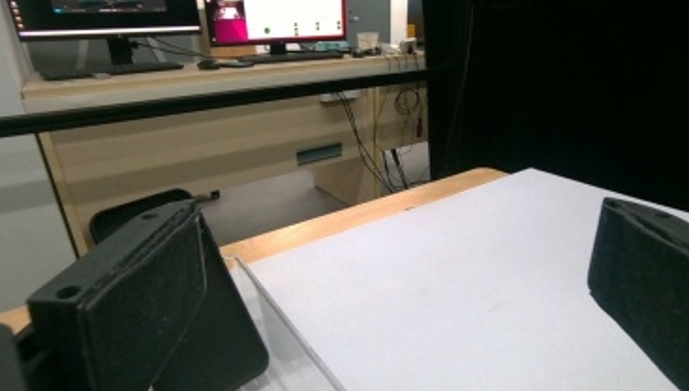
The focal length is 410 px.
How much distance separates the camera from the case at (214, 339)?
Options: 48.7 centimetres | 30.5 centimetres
30.5 centimetres
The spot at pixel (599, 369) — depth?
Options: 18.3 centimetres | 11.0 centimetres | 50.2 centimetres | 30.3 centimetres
30.3 centimetres
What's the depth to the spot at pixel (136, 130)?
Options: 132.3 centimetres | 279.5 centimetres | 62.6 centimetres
132.3 centimetres
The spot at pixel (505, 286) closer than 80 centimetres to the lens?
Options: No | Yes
Yes
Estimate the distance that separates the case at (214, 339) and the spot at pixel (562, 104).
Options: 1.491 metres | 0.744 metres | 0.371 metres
1.491 metres
